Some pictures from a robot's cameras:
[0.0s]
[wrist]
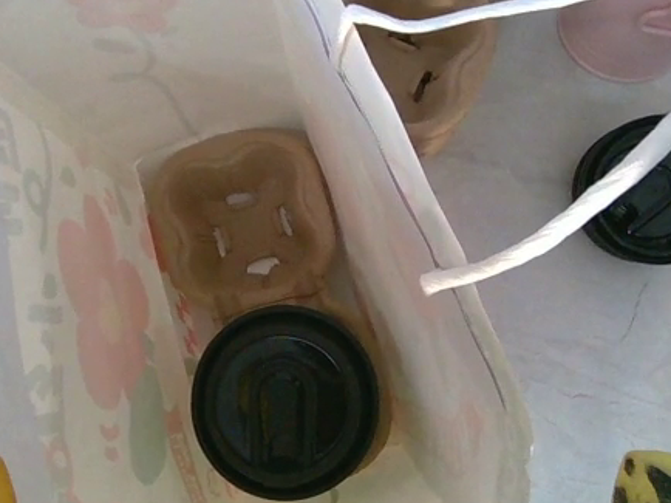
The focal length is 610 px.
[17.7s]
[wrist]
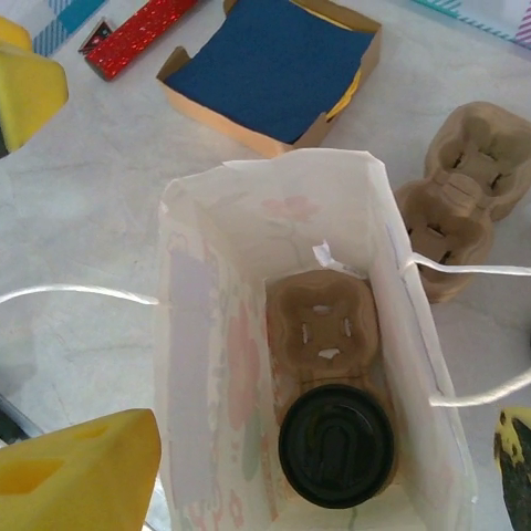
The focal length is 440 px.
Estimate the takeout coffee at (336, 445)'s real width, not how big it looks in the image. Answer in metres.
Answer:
Approximately 0.086 metres.
